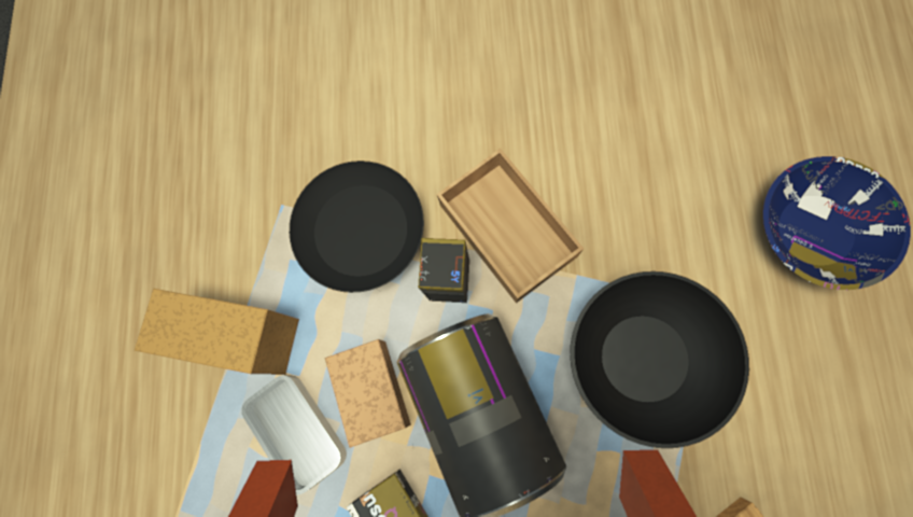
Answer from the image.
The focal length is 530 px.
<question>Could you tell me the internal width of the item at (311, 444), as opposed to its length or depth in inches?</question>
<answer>1.5</answer>
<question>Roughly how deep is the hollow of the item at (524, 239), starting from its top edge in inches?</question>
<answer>1.0</answer>
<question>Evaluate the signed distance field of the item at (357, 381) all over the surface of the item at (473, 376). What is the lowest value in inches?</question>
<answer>0.4</answer>
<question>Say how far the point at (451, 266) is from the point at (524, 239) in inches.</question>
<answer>3.4</answer>
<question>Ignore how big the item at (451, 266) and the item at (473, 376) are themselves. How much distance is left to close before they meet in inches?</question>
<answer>0.7</answer>
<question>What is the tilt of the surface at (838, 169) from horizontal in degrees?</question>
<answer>56</answer>
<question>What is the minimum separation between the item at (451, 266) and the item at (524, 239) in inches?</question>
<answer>0.3</answer>
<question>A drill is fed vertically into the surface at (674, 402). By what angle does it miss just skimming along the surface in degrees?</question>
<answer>56</answer>
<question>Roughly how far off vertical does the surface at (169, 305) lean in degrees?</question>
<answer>90</answer>
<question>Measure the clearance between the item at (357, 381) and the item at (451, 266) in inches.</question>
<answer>1.7</answer>
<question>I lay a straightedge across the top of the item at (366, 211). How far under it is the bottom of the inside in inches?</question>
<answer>0.6</answer>
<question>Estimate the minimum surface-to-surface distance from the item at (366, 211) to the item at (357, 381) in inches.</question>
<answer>1.5</answer>
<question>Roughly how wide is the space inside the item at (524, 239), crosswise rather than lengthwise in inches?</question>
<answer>2.1</answer>
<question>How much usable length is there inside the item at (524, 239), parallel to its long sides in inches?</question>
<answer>3.6</answer>
